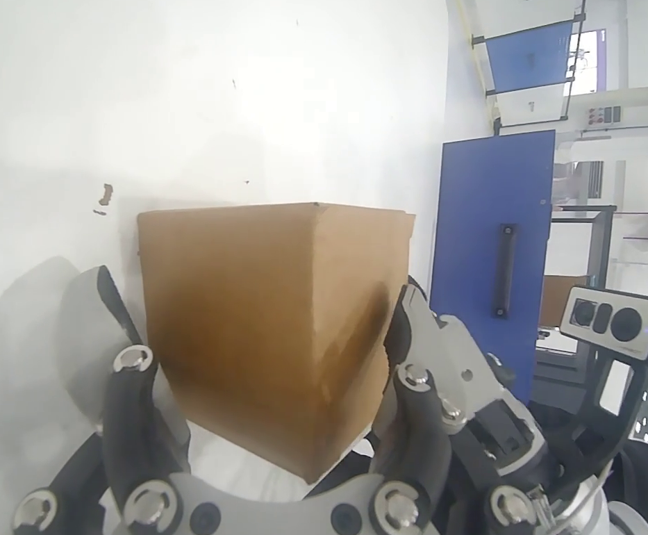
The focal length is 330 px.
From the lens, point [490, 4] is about 363.7 cm away.
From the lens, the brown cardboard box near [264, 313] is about 9.8 cm away.
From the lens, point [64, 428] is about 9.9 cm away.
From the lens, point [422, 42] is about 43.3 cm away.
